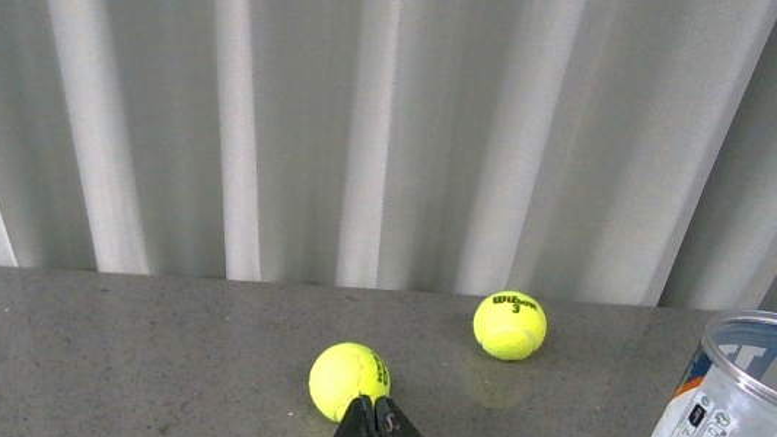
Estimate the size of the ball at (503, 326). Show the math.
Real size ≈ 6.6 cm
Edges: (474, 326), (545, 326)
Apparent size = 545 - 474 = 71 px
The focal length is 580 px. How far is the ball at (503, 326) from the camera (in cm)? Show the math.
Depth = focal length · real size / apparent size = 580 · 6.6 / 71 = 53.9 cm
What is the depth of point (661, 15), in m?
0.535
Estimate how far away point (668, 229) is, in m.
0.631
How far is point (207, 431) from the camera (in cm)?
47.2
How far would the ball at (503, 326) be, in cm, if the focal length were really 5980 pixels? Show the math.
Depth = focal length · real size / apparent size = 5980 · 6.6 / 71 = 555.9 cm
